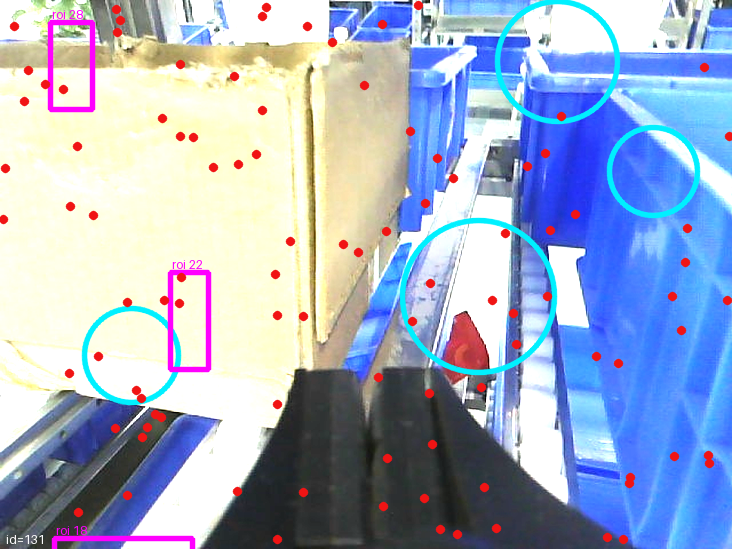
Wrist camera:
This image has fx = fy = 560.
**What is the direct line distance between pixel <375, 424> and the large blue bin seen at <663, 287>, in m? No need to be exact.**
about 0.22 m

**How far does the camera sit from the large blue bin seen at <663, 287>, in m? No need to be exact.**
about 0.27 m

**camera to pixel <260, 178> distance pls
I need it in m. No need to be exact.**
about 0.26 m

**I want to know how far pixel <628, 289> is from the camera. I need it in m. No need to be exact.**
about 0.36 m

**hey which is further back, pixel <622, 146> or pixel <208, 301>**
pixel <622, 146>

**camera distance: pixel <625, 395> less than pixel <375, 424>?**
no

